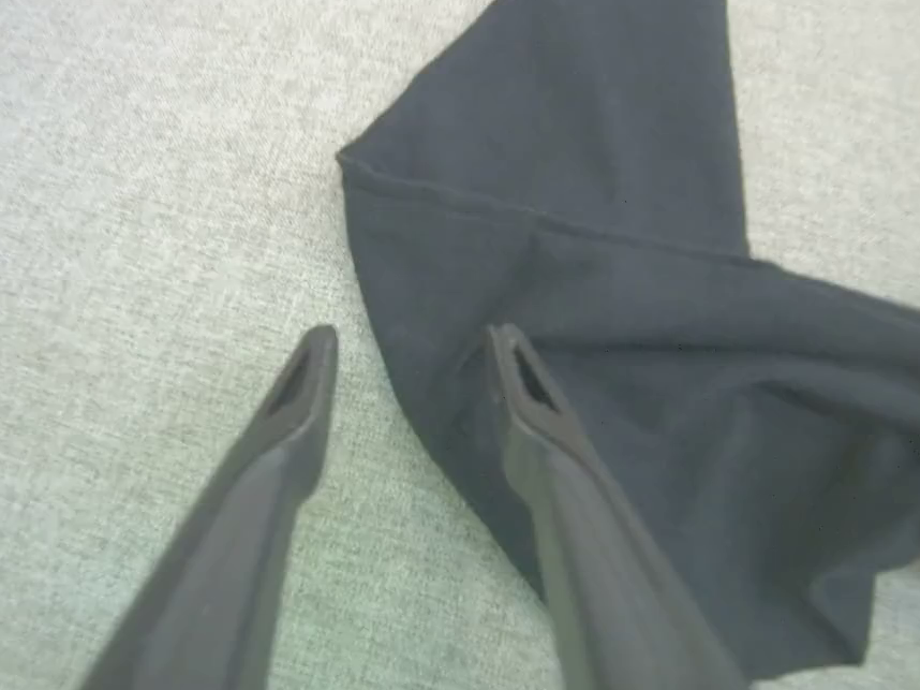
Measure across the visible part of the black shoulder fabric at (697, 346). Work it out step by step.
True size ≈ 17.1 cm
Edges: (434, 61), (898, 565)
Apparent size = sqrt((898 - 434)^2 + (565 - 61)^2) = 685 px
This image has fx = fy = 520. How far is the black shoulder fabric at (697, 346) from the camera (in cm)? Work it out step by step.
Distance from the camera = focal length * true size / apparent size = 520 * 17.1 / 685 = 13.0 cm
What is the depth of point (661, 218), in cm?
13.8
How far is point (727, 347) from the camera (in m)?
0.12
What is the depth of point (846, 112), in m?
0.15
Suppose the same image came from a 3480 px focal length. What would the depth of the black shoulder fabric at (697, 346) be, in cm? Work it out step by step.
Distance from the camera = focal length * true size / apparent size = 3480 * 17.1 / 685 = 86.9 cm
